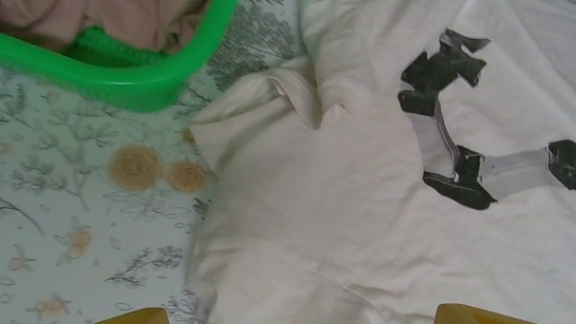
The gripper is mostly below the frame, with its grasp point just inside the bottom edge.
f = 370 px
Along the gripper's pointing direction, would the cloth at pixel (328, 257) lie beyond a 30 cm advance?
no
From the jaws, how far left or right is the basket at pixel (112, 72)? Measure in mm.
Something like 109 mm to the left.
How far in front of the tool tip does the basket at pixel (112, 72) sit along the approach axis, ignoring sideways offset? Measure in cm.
Looks like 15.1 cm.
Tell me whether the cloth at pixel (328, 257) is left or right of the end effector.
Right, as far as I can tell.
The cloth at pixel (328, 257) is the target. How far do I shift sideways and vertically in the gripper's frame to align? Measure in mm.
It's 24 mm to the right and 110 mm down in the gripper's frame.
